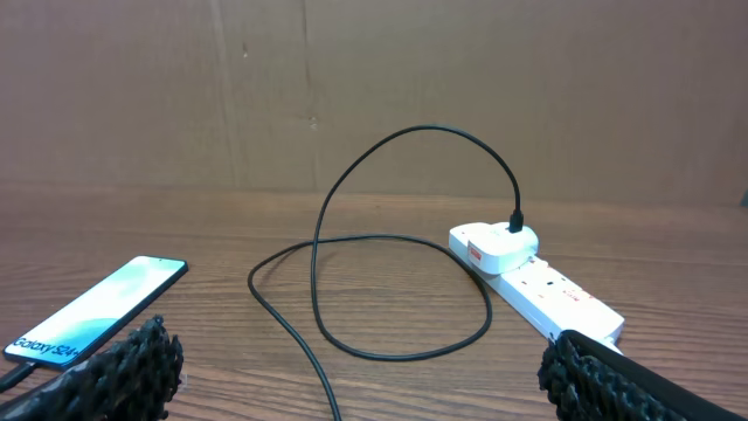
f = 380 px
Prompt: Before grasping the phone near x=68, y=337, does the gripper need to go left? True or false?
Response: true

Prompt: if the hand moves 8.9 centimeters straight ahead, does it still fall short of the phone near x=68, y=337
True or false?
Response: true

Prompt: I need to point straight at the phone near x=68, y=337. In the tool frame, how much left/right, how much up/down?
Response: 27.7 centimeters to the left, 17.7 centimeters down

